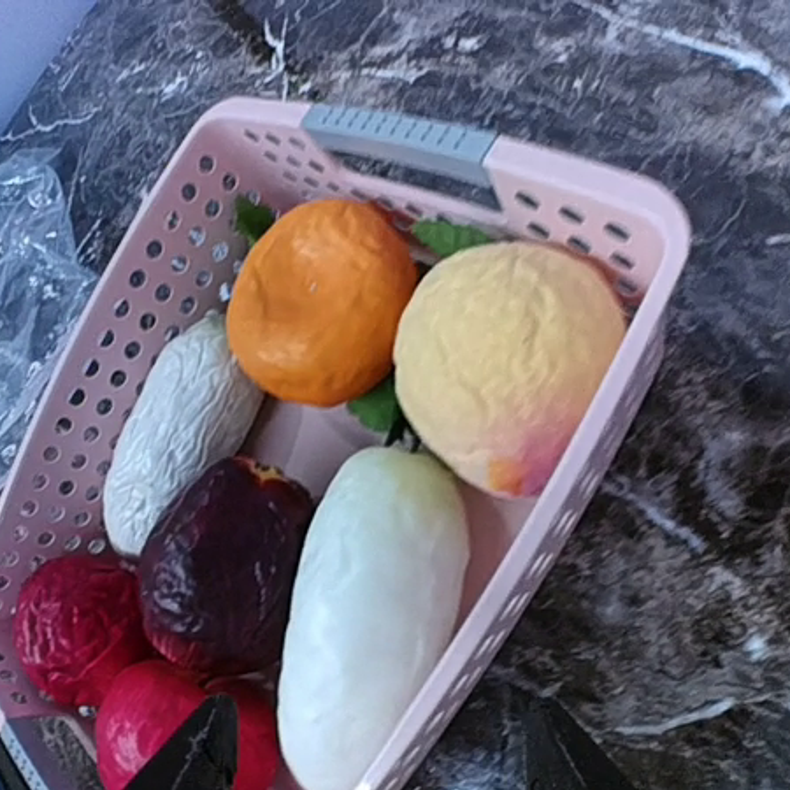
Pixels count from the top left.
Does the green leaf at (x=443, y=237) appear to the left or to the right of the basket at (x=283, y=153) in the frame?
right
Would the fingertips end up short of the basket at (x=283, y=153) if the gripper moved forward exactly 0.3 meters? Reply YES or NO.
NO.
